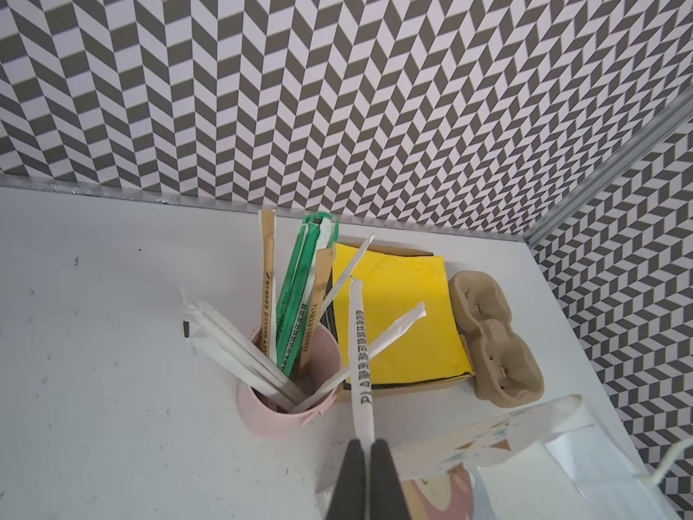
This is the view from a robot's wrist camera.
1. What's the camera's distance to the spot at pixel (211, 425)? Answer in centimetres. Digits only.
34.1
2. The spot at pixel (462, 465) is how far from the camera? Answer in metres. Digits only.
0.154
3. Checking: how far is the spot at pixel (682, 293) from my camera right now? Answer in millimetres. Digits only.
560
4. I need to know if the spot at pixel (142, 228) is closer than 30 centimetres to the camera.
no
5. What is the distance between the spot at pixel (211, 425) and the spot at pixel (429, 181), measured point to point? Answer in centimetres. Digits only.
49.6
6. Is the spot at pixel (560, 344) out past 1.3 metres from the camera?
no
